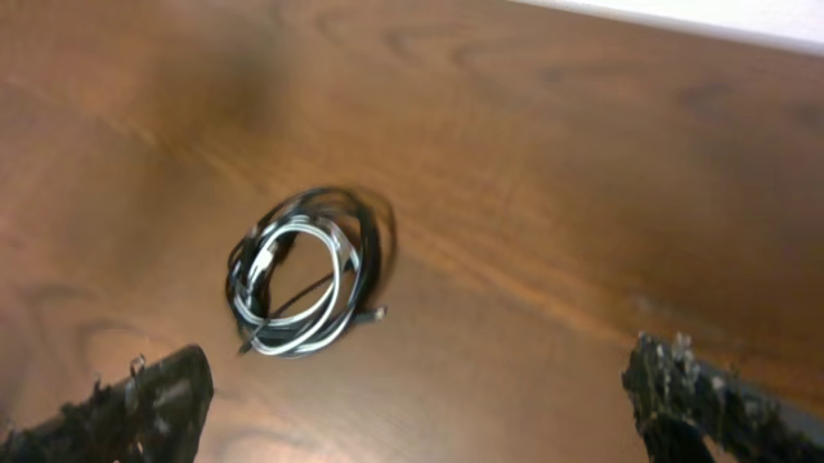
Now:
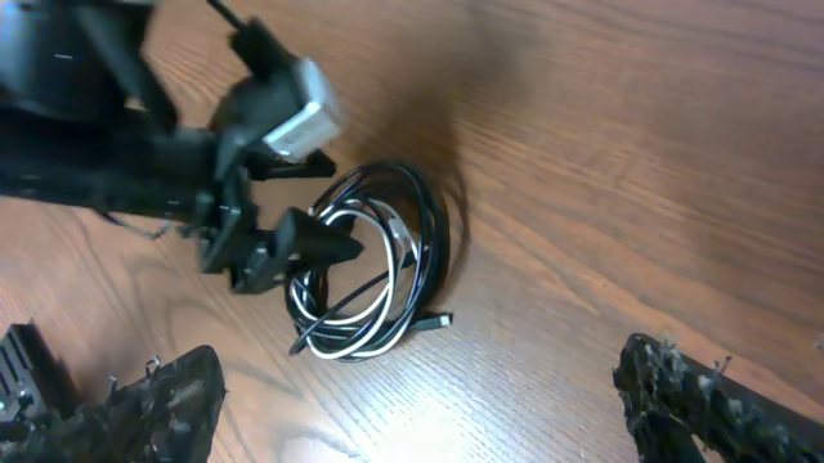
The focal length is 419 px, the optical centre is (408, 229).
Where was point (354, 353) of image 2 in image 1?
[300, 346]
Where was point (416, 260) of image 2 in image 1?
[355, 264]
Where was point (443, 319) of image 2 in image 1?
[378, 313]
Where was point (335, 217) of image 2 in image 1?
[278, 235]
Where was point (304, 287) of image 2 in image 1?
[249, 295]
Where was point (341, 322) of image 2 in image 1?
[287, 320]
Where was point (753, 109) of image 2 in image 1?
[586, 157]
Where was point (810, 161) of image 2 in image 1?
[619, 190]
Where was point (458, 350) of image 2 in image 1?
[393, 337]
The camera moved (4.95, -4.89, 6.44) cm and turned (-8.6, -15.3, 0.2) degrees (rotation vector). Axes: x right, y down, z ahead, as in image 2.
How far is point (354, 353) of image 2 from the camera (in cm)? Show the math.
Same point in image 1: (300, 346)
Lens distortion: small
Corrected for the turn = (300, 346) rotated by (8.6, 15.3, -0.2) degrees = (416, 278)
Parallax in y = 278 - 353 = -75 px
Pixels from centre = 278 - 229 = 49 px
Depth = (focal length * move down - pixels from centre * move ahead) / parallax = (419 * (-4.89) - 49 * 6.44) / (-75) = (-2048.91 - 315.56) / (-75) = -2364.47 / (-75) = 31.5 cm
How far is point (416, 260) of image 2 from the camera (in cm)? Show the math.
Same point in image 1: (355, 264)
Lens distortion: small
Corrected for the turn = (355, 264) rotated by (8.6, 15.3, -0.2) degrees = (468, 201)
Parallax in y = 201 - 260 = -59 px
Pixels from centre = 201 - 229 = -28 px
Depth = (focal length * move down - pixels from centre * move ahead) / parallax = (419 * (-4.89) - (-28) * 6.44) / (-59) = (-2048.91 - (-180.32)) / (-59) = -1868.59 / (-59) = 31.7 cm
